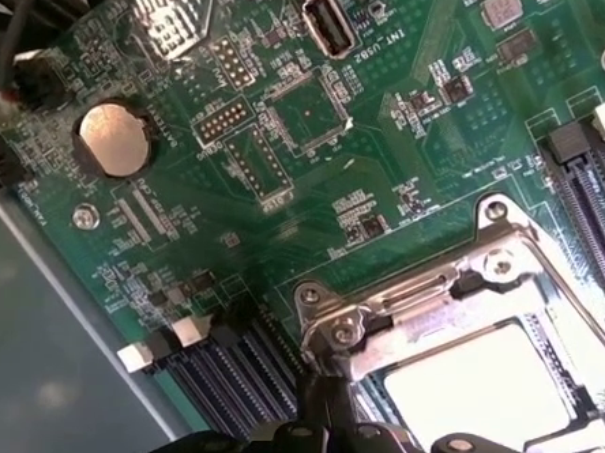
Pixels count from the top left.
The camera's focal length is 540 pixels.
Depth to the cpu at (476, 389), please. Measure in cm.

15.4 cm

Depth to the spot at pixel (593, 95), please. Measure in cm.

12.9 cm

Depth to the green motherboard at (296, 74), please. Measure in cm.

13.6 cm

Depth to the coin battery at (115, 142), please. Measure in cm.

14.3 cm

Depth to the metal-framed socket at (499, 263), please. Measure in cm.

14.2 cm

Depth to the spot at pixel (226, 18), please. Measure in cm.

13.3 cm

